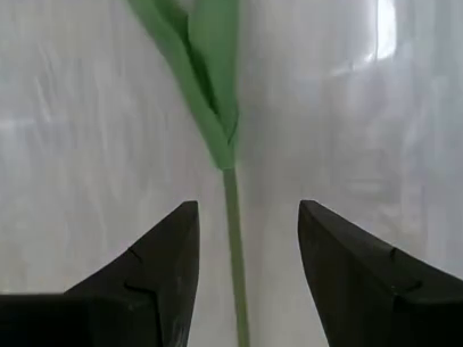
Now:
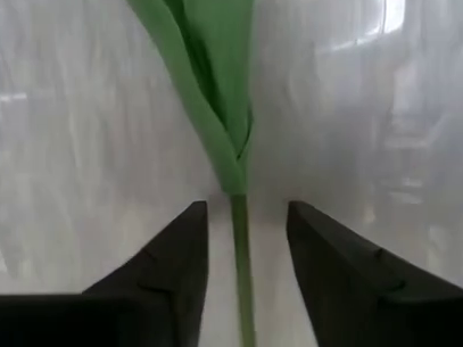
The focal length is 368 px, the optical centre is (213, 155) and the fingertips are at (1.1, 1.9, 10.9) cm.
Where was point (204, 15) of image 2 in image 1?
[203, 38]
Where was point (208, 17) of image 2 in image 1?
[207, 39]
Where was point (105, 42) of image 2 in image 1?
[128, 62]
